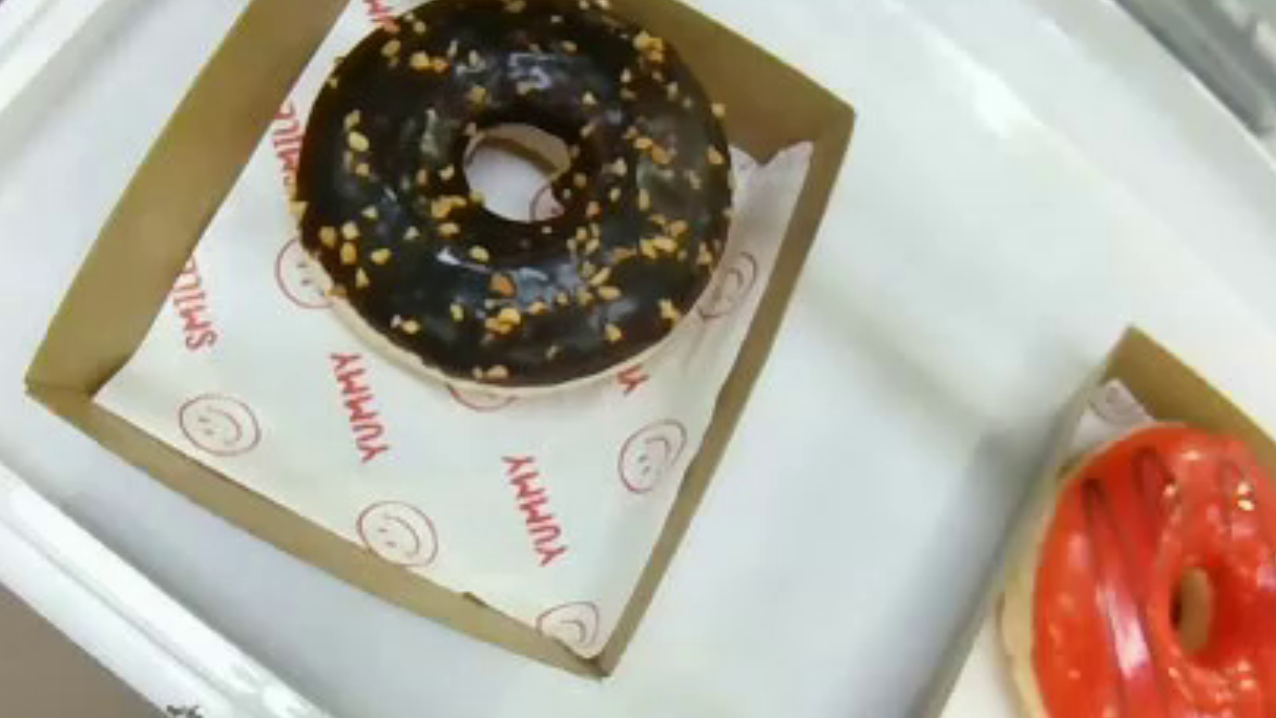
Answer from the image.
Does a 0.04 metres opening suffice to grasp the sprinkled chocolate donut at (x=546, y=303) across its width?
No.
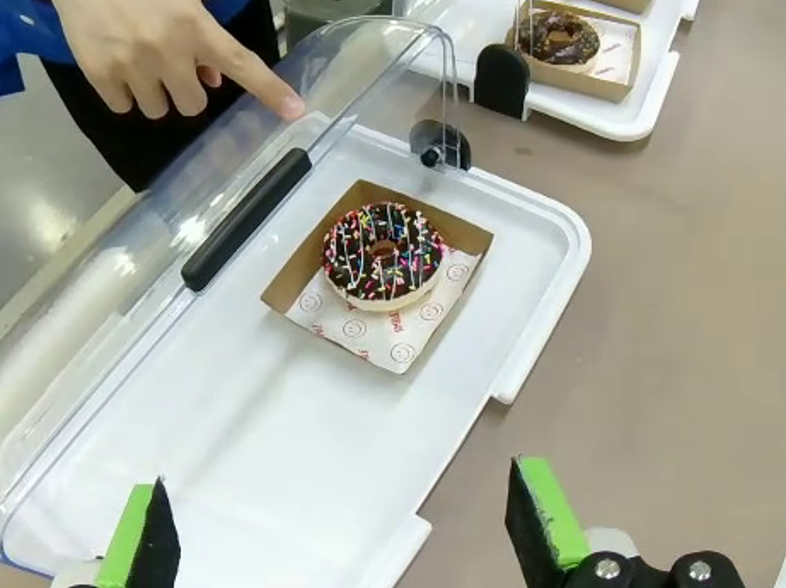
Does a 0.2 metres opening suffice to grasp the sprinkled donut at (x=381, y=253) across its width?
Yes.
